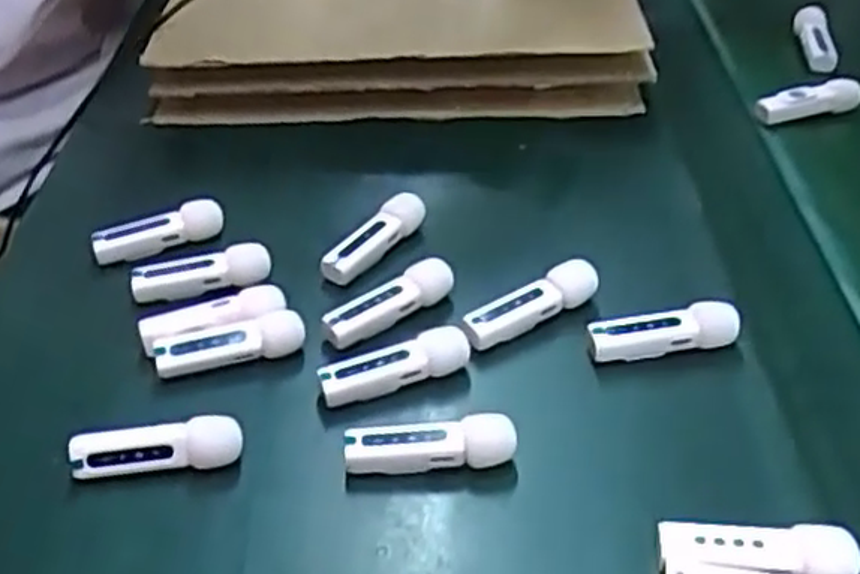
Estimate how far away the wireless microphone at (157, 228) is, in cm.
48.0
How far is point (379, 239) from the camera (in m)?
0.461
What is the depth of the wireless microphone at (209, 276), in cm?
45.2
